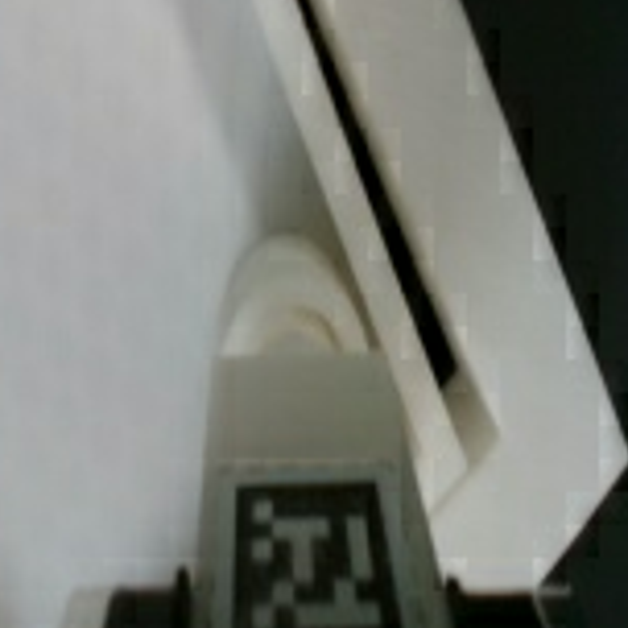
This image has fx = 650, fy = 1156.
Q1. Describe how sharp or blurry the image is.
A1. The image is blurry and low in detail, with visible compression artifacts.

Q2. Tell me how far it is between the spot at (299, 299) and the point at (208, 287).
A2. approx. 3.4 centimetres

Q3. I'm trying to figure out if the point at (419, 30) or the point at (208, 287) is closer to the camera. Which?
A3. the point at (419, 30)

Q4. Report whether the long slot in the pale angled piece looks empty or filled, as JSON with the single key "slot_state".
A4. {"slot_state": "empty"}

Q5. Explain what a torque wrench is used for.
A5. A torque wrench is used to tighten a bolt or nut to a specific torque.

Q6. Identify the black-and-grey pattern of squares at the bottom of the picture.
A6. It is a square-patterned visual marker, like an AprilTag or ArUco tag.

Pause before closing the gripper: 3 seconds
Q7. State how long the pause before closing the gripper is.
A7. The pause before closing the gripper is 3 seconds.

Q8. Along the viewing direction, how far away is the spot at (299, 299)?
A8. approx. 12.5 centimetres

